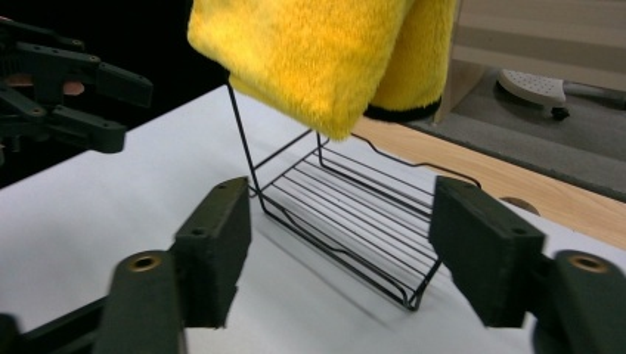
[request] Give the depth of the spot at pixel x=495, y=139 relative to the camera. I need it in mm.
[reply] about 1434 millimeters
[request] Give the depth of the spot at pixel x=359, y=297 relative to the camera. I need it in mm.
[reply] about 291 millimeters
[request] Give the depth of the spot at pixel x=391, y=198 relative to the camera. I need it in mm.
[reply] about 378 millimeters
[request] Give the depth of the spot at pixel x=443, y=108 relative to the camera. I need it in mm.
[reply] about 1544 millimeters
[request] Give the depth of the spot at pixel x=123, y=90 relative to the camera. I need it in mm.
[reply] about 264 millimeters
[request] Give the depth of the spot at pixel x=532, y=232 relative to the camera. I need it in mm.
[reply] about 70 millimeters
